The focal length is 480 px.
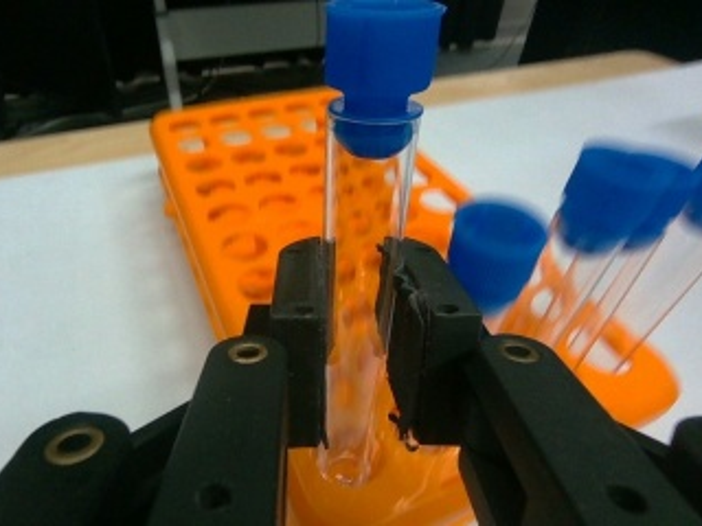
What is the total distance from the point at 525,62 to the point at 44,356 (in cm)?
161.8

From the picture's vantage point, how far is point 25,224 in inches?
10.00

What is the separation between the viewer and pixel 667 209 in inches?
4.21

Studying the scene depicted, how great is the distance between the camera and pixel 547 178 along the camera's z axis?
0.337 m

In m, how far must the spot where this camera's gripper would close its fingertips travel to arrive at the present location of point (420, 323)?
0.042

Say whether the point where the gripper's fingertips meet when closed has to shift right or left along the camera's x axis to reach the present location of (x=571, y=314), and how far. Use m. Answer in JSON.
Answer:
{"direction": "right", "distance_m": 0.052}

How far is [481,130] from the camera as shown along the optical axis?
1.268 feet

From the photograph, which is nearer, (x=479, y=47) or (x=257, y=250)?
(x=257, y=250)

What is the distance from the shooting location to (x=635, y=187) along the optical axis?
8.8 cm

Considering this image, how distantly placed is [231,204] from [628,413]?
0.159 metres

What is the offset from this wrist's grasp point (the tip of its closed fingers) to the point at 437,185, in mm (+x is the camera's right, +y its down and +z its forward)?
(40, -44, 114)

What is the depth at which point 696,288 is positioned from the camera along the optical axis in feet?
0.860

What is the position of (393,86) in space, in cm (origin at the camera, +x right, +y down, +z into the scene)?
(0.5, -2.2, 6.1)

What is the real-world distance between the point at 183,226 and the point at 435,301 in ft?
0.491

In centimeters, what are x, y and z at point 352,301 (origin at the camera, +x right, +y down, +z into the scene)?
(0.0, 0.6, 7.8)

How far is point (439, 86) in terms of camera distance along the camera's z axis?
502 mm

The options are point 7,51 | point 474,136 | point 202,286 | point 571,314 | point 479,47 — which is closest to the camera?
point 571,314

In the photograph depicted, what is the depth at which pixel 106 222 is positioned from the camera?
0.261 metres

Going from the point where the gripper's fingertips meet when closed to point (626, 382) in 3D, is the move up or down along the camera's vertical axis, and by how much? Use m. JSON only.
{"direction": "down", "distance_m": 0.028}

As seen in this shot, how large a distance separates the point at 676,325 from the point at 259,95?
1.867m

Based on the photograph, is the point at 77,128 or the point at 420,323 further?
the point at 77,128

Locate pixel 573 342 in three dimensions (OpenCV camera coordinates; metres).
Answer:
(0.063, 0.023, 0.141)

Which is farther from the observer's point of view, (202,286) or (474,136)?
(474,136)

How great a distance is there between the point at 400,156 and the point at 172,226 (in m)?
0.226

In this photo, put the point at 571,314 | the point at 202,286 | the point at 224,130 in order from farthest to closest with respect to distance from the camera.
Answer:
1. the point at 224,130
2. the point at 202,286
3. the point at 571,314

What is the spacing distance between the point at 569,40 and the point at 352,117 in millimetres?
1531

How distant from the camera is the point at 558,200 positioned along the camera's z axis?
317mm
